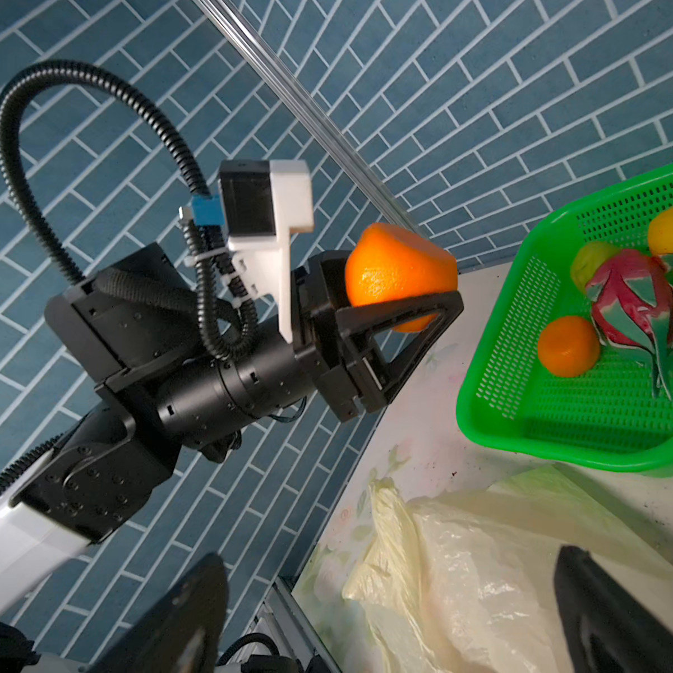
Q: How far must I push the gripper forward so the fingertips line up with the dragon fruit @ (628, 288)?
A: Roughly 34.5 centimetres
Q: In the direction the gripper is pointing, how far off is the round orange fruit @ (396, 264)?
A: Roughly 15.5 centimetres
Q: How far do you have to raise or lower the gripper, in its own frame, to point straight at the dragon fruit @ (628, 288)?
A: Down: 4.3 centimetres
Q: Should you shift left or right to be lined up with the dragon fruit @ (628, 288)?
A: Right
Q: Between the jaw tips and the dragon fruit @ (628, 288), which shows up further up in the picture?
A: The dragon fruit @ (628, 288)
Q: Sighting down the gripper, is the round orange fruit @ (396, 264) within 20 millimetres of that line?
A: No
